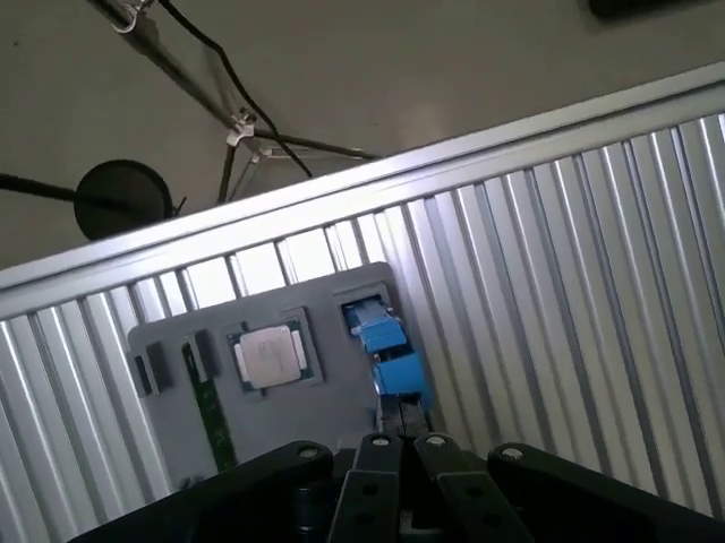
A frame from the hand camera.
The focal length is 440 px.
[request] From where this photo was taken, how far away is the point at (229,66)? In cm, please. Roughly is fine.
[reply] 112 centimetres
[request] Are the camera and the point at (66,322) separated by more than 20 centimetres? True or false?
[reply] true
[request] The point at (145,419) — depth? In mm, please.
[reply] 346 millimetres
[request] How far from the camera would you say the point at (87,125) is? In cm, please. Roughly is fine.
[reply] 115 centimetres
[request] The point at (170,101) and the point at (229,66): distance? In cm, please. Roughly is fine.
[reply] 18 centimetres
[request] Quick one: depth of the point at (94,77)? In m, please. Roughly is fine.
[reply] 1.13 metres
